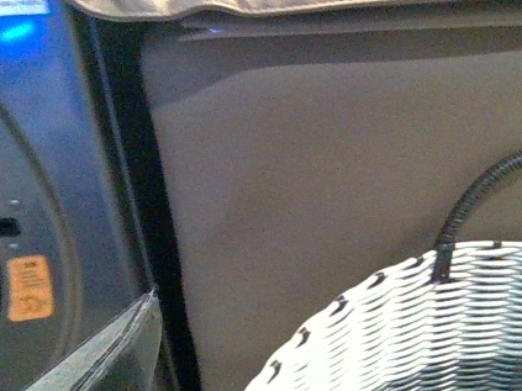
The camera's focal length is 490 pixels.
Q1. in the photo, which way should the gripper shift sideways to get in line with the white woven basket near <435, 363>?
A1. right

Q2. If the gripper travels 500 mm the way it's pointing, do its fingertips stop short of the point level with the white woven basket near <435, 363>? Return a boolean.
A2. False

